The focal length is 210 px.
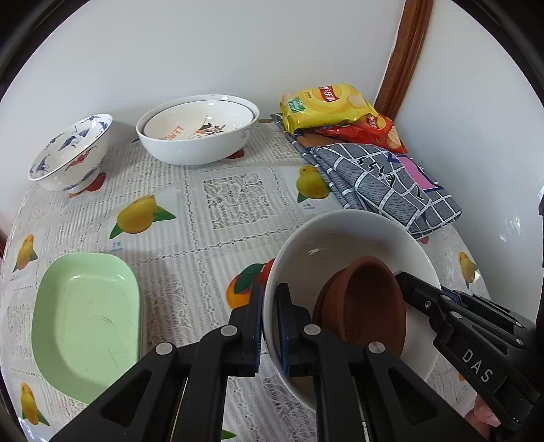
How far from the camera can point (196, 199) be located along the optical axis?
0.816 feet

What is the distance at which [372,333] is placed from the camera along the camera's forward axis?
11.3cm

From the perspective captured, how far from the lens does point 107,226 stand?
0.203 m

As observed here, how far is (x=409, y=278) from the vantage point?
117 millimetres

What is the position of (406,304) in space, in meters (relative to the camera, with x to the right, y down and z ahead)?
(0.100, 0.049, 0.122)

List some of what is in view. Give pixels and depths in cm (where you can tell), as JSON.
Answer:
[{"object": "blue-and-red patterned bowl", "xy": [71, 153]}, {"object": "large white bowl", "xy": [343, 238], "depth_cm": 13.1}, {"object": "fruit-print tablecloth", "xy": [203, 221], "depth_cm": 23.6}, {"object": "folded grey checked cloth", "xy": [384, 184]}]

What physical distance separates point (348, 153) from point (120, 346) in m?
0.384

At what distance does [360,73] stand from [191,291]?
2.027 ft

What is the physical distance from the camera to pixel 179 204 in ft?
0.791

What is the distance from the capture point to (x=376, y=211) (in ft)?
0.798

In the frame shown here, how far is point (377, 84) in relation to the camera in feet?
1.402

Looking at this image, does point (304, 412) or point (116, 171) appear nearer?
point (304, 412)

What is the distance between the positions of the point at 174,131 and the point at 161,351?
368 millimetres

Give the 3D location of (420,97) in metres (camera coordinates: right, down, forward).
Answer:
(0.420, -0.386, 0.364)

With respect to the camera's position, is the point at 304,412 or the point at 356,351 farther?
the point at 304,412

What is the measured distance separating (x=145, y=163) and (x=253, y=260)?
0.247 meters

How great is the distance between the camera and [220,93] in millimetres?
347

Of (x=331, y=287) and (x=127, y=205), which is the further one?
(x=127, y=205)
